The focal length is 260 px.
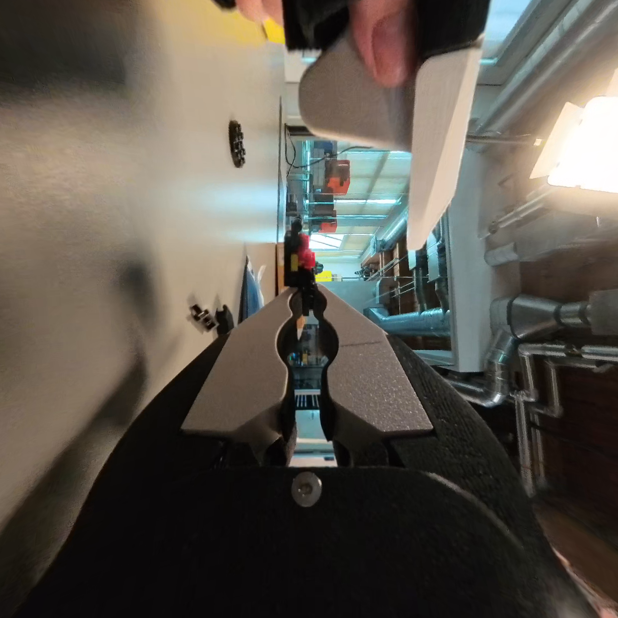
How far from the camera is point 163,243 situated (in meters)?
0.105

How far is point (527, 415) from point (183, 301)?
11.585 feet

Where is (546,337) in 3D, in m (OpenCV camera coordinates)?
(2.205, 0.261, 2.405)

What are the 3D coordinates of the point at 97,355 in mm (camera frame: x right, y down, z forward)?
(-59, 13, 72)

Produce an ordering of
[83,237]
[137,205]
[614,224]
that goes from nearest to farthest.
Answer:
[83,237] → [137,205] → [614,224]

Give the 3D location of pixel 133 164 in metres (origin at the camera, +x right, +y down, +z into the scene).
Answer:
(-0.059, -0.048, 0.086)

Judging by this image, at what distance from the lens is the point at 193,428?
6.5 cm

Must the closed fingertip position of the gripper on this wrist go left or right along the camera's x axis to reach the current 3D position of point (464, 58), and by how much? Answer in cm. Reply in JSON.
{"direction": "right", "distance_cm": 4.1}

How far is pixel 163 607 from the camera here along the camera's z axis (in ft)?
0.123

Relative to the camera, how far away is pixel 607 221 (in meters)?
1.707

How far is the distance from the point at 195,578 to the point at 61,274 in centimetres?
6.8

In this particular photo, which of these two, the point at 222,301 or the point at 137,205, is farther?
the point at 222,301

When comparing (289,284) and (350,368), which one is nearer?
(350,368)

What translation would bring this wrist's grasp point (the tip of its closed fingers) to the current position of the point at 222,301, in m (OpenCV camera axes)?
(-0.059, 0.008, 0.025)

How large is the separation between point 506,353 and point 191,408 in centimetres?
324.1

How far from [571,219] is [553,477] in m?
2.393

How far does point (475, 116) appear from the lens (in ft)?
9.613

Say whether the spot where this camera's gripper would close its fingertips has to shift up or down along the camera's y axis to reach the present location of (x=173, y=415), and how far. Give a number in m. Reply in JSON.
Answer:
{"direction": "down", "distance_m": 0.042}

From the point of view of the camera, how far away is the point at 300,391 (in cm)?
410.2

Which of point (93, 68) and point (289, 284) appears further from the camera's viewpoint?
point (289, 284)

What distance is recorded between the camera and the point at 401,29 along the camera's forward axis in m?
0.074

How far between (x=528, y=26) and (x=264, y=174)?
3.826 m

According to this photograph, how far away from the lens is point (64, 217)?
0.204ft

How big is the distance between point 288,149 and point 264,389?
32.74 inches

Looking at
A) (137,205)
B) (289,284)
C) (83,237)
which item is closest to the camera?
(83,237)

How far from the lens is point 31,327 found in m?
0.055

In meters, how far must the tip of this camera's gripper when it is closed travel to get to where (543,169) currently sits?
0.999
